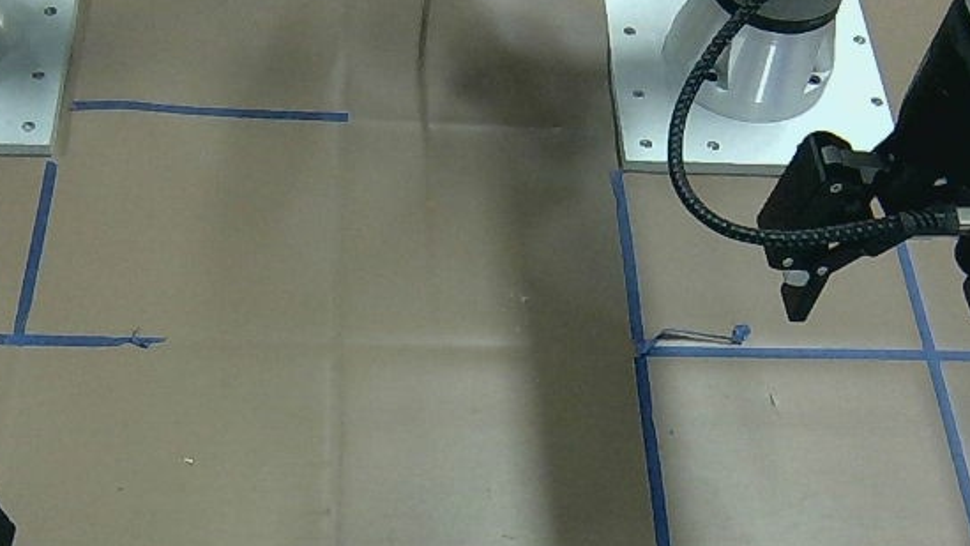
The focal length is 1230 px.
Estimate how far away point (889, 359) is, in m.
0.991
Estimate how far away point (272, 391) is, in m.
0.951
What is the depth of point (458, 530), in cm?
89.9
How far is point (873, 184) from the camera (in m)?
0.507
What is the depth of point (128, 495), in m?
0.900
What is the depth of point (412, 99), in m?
1.106
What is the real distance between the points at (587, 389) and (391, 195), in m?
0.249
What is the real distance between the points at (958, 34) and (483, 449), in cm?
52.5
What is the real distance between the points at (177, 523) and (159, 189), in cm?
31.6
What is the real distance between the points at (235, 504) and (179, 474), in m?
0.049
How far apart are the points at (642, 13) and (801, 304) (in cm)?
67.6
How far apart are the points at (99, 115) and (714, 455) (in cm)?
60.6
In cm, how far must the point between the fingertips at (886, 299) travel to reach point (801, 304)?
5.1
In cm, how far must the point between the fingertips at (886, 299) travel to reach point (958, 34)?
16.2
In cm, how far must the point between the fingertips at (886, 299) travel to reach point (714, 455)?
35.5
